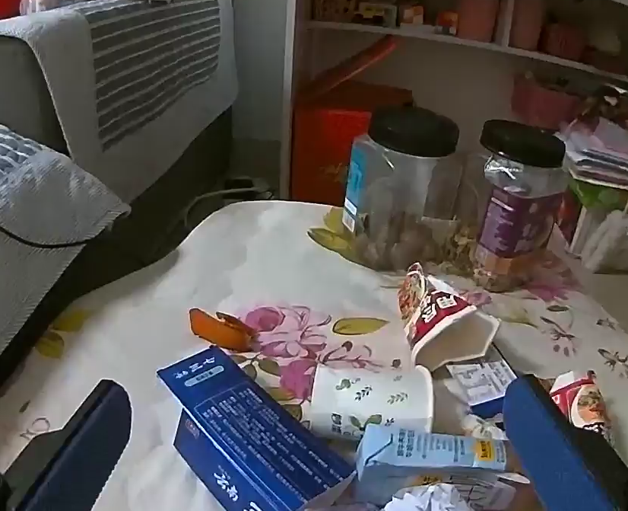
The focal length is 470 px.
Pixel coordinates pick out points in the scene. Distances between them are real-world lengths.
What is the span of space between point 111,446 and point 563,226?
1259mm

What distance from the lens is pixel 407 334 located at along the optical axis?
39.4cm

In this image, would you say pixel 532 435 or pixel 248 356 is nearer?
pixel 532 435

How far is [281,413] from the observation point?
297 mm

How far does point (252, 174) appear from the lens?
126.8 cm

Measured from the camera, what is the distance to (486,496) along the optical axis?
0.859ft

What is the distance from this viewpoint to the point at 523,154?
42.2 centimetres

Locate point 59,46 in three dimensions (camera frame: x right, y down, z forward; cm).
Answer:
(-31.1, -25.3, 46.9)

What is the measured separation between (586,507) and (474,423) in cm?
25.4

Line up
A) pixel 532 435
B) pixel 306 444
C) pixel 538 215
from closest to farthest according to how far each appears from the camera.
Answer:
pixel 532 435, pixel 306 444, pixel 538 215

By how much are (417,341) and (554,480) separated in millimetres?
290

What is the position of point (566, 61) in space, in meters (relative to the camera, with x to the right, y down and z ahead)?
(0.643, -0.496, 0.998)

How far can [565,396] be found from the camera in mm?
310

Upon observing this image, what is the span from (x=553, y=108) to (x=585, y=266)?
0.418 meters

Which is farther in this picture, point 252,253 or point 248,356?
point 252,253

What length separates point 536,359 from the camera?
39.8 cm

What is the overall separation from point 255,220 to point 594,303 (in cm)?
42.8

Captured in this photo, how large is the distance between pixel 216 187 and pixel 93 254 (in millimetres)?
690

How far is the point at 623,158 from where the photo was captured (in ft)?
2.873

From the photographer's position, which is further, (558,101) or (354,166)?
(558,101)

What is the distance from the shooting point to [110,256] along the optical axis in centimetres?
51.5

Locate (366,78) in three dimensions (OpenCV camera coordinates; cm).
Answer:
(14.4, -49.2, 123.8)

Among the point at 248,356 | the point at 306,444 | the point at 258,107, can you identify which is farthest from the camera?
the point at 258,107
